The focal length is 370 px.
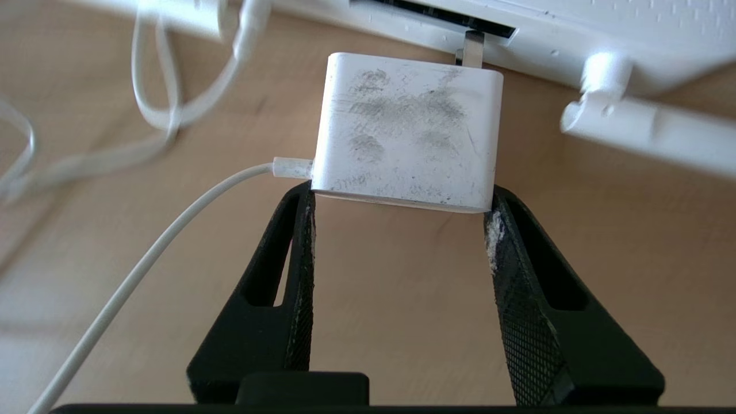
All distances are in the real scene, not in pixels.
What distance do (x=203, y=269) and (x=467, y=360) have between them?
11.5 centimetres

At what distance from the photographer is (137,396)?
0.15 metres

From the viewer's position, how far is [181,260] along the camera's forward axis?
15.7 cm

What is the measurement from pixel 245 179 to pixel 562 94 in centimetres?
13.8

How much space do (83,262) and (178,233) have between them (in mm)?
45

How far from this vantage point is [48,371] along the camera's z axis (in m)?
0.16

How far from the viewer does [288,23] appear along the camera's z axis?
16.4cm

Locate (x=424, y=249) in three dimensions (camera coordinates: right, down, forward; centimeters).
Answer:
(2.3, 1.6, 15.2)

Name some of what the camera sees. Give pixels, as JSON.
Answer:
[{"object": "adapter", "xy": [409, 129]}, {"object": "router", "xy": [546, 29]}]

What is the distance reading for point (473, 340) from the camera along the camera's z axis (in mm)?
147

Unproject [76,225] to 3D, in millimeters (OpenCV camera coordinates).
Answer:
(-128, 6, 162)

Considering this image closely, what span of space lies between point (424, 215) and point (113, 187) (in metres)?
0.14

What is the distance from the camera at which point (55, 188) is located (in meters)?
0.16

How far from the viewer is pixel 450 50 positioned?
0.16 m

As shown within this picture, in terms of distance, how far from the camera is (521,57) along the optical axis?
147mm
